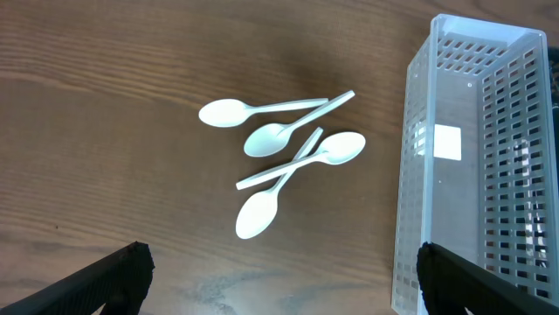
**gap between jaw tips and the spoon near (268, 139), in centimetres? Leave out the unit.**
26.6

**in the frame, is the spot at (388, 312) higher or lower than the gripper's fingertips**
lower

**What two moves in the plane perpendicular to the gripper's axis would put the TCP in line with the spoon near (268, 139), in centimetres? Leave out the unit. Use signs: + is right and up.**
-1.5, -6.4

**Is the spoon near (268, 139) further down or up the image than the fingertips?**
up

